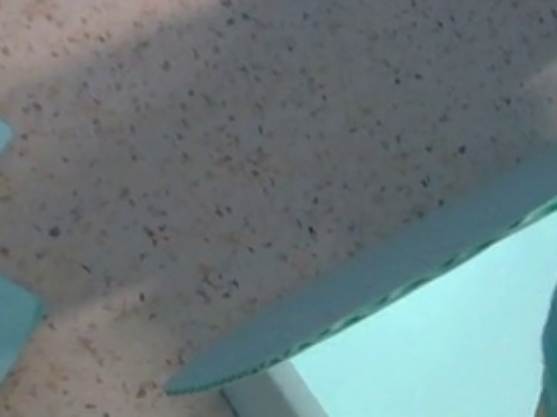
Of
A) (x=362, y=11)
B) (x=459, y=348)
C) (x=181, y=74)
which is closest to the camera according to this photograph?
(x=459, y=348)

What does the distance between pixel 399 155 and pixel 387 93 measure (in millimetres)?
25

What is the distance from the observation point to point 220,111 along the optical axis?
262 millimetres

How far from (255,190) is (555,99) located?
0.398 ft

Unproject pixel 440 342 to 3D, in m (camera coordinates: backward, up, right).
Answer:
(-0.241, -0.037, 0.045)

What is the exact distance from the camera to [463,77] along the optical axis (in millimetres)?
296

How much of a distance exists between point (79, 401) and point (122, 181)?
2.64 inches

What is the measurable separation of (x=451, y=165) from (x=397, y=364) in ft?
0.244

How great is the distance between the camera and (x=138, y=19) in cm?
27.2

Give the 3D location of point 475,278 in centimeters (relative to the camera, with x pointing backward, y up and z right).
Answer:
(-25.4, -2.0, 5.8)

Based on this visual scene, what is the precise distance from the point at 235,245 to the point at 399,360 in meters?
0.055

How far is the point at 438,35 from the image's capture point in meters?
0.304

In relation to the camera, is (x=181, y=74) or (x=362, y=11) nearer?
(x=181, y=74)

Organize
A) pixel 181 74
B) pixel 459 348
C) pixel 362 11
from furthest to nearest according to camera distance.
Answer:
1. pixel 362 11
2. pixel 181 74
3. pixel 459 348

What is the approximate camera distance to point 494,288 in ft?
0.836

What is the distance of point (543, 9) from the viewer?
324 millimetres

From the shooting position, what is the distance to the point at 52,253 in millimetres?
224

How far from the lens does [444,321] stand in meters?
0.245

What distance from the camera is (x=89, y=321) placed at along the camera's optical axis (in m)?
0.217

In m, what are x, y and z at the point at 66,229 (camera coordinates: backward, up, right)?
(-0.228, -0.006, -0.061)

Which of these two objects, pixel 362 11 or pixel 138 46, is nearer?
pixel 138 46

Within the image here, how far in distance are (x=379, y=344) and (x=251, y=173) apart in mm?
63
